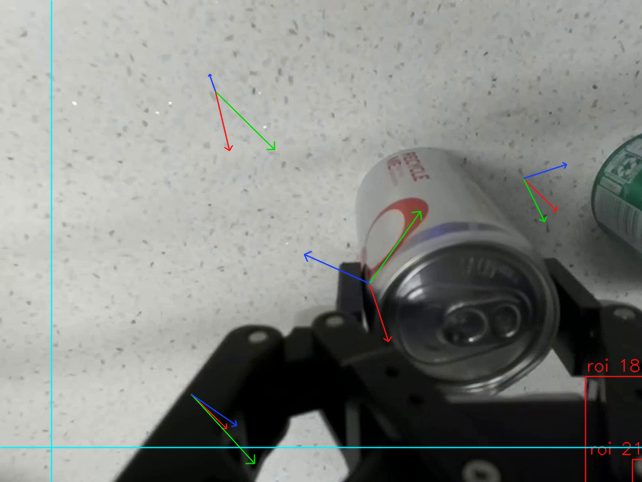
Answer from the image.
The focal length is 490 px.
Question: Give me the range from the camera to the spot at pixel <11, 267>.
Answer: I'd estimate 0.253 m.

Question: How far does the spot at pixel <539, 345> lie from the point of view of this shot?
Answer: The spot at pixel <539, 345> sits about 0.142 m away.

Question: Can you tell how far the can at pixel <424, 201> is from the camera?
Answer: About 0.163 m.

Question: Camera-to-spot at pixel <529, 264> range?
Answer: It's 0.135 m away.

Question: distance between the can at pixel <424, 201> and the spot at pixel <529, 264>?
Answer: Roughly 0.042 m.

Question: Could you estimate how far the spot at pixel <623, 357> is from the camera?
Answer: Roughly 0.093 m.

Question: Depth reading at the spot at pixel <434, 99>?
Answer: It's about 0.212 m away.

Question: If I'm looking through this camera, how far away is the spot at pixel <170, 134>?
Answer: Depth: 0.223 m.

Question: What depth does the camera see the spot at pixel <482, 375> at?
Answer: Estimated at 0.148 m.

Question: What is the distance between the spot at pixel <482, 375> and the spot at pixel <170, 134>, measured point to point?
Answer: Estimated: 0.165 m.

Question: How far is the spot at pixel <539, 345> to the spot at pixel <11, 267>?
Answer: About 0.244 m, straight-line.

